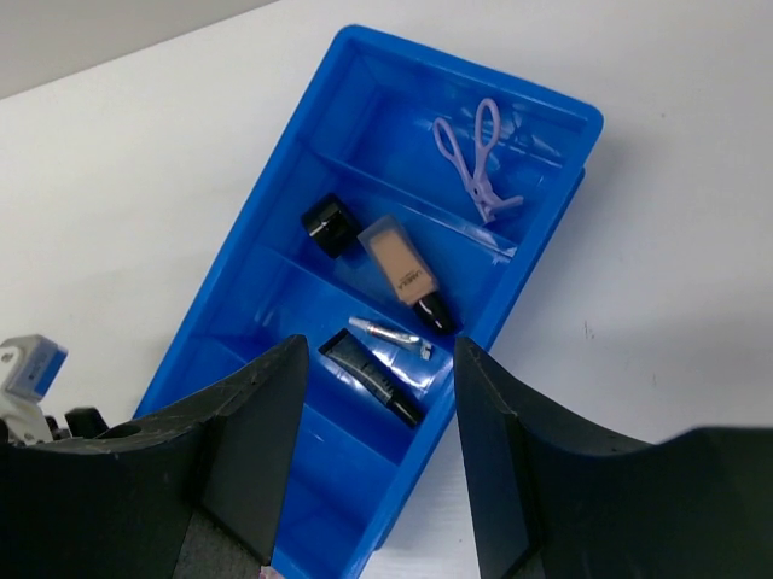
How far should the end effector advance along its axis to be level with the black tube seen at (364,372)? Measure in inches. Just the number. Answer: 4.0
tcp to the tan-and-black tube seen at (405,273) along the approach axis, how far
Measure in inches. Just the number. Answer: 5.9
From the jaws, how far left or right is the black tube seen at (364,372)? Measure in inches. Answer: 0.8 left
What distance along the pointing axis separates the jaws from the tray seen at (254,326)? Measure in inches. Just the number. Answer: 6.0
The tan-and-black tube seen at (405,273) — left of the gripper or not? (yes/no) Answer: No.
